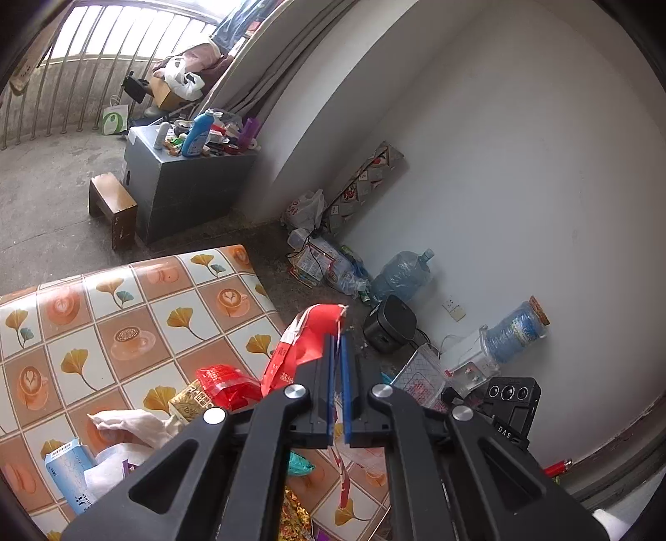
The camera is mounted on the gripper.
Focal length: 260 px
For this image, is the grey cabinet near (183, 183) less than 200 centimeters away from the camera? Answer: Yes
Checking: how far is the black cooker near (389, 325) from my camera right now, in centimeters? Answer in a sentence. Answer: The camera sees the black cooker near (389, 325) at a depth of 121.7 centimeters.
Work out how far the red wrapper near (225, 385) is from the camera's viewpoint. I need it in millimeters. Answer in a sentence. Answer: The depth of the red wrapper near (225, 385) is 286 millimeters.
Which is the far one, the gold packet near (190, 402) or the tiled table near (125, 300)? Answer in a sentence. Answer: Between the gold packet near (190, 402) and the tiled table near (125, 300), the one lying at greater depth is the tiled table.
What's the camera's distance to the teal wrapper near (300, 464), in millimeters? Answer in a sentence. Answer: The camera is separated from the teal wrapper near (300, 464) by 255 millimeters.
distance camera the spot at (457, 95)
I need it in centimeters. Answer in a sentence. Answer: In camera coordinates, the spot at (457, 95) has a depth of 113.5 centimeters.
